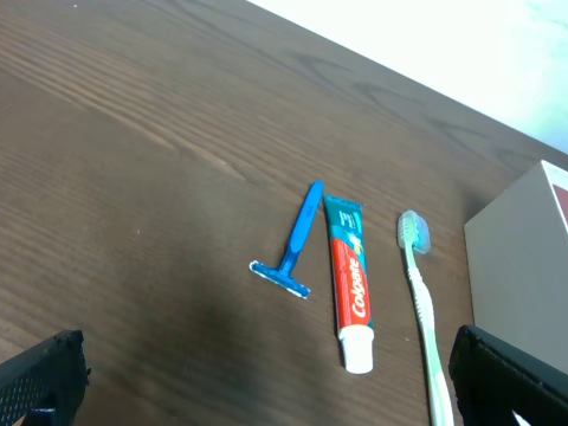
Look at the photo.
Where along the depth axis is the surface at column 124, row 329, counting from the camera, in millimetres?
206 millimetres
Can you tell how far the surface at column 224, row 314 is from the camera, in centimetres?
23.5 centimetres
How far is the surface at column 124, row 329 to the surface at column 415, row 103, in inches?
18.5 inches
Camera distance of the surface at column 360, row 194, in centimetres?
36.0 centimetres
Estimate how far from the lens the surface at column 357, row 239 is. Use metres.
0.298 metres
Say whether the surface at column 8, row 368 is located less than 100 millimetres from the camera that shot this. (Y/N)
Y
